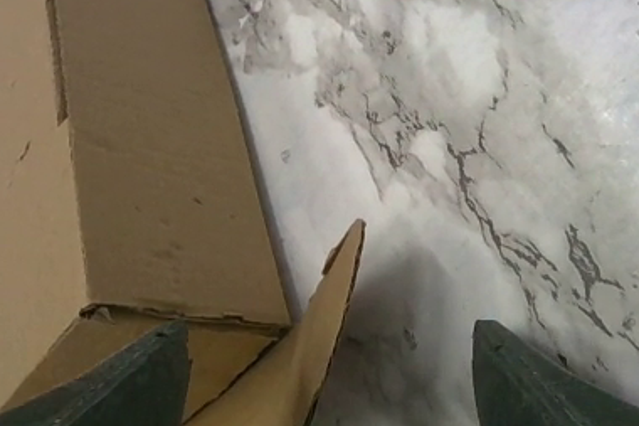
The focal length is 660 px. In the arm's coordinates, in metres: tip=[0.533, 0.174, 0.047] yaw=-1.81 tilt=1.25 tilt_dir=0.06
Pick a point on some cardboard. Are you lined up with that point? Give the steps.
Cardboard: pixel (74, 209)
Spot straight below the gripper: (408, 345)
Error right in the picture: about -0.052 m
Error up in the picture: about 0.034 m
Picture right, in the arm's axes = (cos(yaw), sin(yaw)) = (cos(-1.81), sin(-1.81)) = (-0.237, -0.972)
Picture up, in the arm's axes = (-sin(yaw), cos(yaw)) = (0.972, -0.237)
Move = error right * picture right + error up * picture up = -0.052 * (-0.237, -0.972) + 0.034 * (0.972, -0.237) = (0.045, 0.042) m
New position = tip + move = (0.533, 0.174) + (0.045, 0.042) = (0.578, 0.216) m
Length of the move = sqrt(0.045^2 + 0.042^2) = 0.062 m
Lined up (within 0.02 m)? 0.062 >= 0.02, so no
